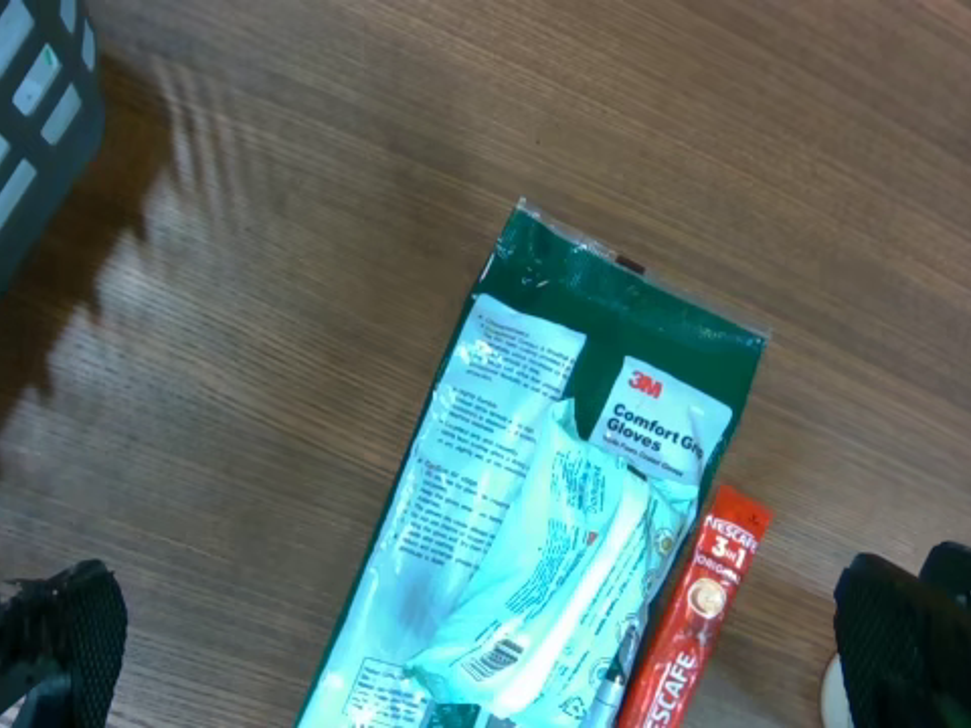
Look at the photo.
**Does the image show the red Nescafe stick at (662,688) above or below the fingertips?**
The red Nescafe stick at (662,688) appears below the fingertips in the image.

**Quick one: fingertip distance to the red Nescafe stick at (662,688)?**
Approximately 23 centimetres.

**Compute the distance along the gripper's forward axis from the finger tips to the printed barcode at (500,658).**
I'd say 10 centimetres.

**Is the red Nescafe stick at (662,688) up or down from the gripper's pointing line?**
Move the gripper down.

